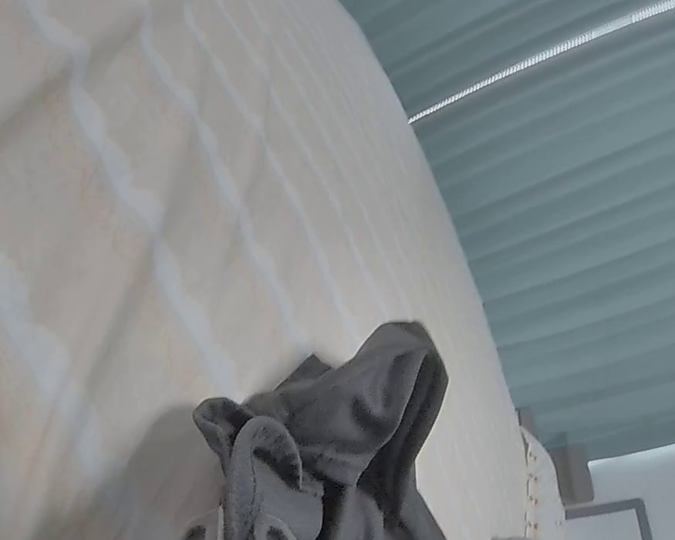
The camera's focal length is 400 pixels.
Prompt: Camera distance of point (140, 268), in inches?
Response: roughly 6.2 in

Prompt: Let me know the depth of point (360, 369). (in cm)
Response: roughly 17.0 cm

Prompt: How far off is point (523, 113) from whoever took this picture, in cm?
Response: roughly 142.0 cm

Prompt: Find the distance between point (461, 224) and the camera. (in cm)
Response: roughly 161.2 cm

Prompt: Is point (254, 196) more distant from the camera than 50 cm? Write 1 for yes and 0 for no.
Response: 0

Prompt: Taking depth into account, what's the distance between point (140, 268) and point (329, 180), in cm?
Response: roughly 26.7 cm

